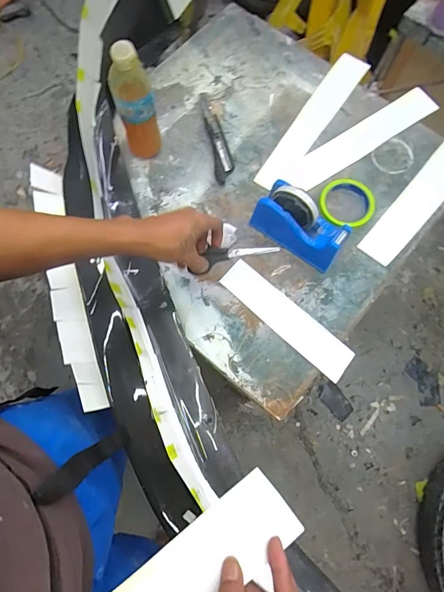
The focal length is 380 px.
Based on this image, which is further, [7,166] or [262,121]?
[7,166]

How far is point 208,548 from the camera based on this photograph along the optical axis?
333mm

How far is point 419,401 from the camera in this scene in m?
1.331

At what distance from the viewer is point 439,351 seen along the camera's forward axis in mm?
1378

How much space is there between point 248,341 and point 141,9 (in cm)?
64.8

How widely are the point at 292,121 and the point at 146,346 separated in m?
0.526

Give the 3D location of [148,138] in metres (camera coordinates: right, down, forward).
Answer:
(-0.129, -0.275, 0.671)

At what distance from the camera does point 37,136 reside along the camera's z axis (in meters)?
1.638

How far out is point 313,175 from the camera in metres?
0.731

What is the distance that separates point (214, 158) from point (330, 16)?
1036mm

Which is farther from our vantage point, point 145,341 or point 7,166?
point 7,166

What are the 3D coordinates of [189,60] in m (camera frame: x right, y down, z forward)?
(-0.068, -0.489, 0.797)

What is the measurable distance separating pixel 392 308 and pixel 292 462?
2.164 feet

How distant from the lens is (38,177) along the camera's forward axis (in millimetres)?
640

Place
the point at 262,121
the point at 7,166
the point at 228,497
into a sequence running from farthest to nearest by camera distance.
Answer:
the point at 7,166 > the point at 262,121 > the point at 228,497

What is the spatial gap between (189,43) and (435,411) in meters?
1.336

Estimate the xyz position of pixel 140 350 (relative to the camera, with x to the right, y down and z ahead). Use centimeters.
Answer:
(-11.4, 7.6, 53.6)

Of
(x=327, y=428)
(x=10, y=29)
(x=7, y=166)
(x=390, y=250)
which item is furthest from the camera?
(x=10, y=29)

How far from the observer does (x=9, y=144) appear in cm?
162.9

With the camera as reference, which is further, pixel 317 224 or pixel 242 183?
pixel 242 183

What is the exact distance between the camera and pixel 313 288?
0.658 meters

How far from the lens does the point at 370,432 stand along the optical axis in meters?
1.301

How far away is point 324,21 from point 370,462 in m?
1.530
